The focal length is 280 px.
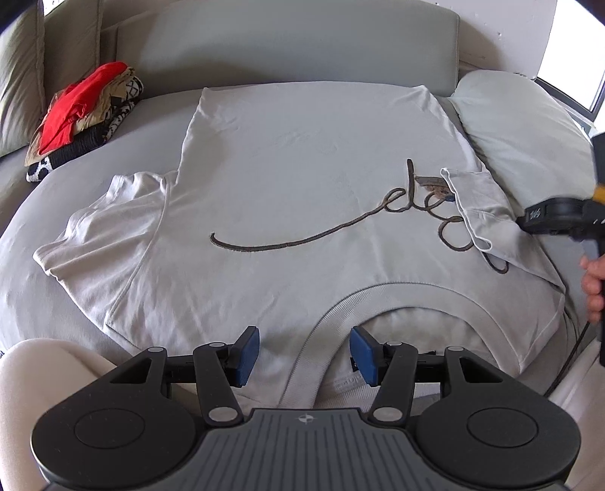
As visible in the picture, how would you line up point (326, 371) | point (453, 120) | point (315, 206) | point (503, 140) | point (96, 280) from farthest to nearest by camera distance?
1. point (453, 120)
2. point (503, 140)
3. point (315, 206)
4. point (96, 280)
5. point (326, 371)

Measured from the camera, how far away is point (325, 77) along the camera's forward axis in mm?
512

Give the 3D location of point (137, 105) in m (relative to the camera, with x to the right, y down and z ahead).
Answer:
(-0.391, -0.363, 0.480)

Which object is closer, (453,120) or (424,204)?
(424,204)

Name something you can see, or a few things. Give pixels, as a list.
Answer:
- grey upholstered sofa seat [23,242]

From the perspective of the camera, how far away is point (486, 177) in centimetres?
30.1

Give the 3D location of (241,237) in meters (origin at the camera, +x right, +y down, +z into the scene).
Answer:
(-0.053, -0.021, 0.220)

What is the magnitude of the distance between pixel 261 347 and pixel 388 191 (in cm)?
19.6

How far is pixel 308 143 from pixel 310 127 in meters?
0.05

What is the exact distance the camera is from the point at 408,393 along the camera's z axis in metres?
0.07

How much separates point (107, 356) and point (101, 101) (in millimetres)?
477

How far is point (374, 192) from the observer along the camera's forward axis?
0.27 m

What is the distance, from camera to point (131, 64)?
0.48m

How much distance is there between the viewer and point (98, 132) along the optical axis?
14.26 inches

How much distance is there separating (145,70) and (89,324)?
2.214 feet

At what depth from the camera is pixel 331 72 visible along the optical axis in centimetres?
50.5

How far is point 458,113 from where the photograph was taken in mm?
454
